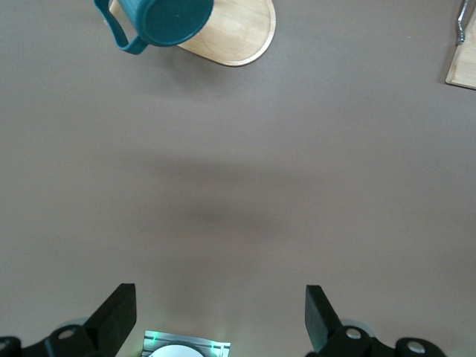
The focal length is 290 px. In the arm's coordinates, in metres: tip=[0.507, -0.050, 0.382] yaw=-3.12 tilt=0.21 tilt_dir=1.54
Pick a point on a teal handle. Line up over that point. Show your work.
Teal handle: at (116, 30)
Spot straight below the gripper: (236, 152)
Error right in the image ~ -0.144 m
Error up in the image ~ 0.187 m
Image right, in the arm's axes = (cos(yaw), sin(yaw)) = (cos(-3.12), sin(-3.12)) = (-1.000, -0.022)
Image up, in the arm's axes = (-sin(yaw), cos(yaw)) = (0.022, -1.000)
Move = error right * image right + error up * image up = -0.144 * (-1.000, -0.022) + 0.187 * (0.022, -1.000) = (0.148, -0.184) m
New position = tip + move = (0.507, -0.050) + (0.148, -0.184) = (0.655, -0.234) m
Distance to move = sqrt(0.148**2 + (-0.184)**2) = 0.236 m
Lined up to begin with (within 0.02 m)? 0.236 >= 0.02, so no
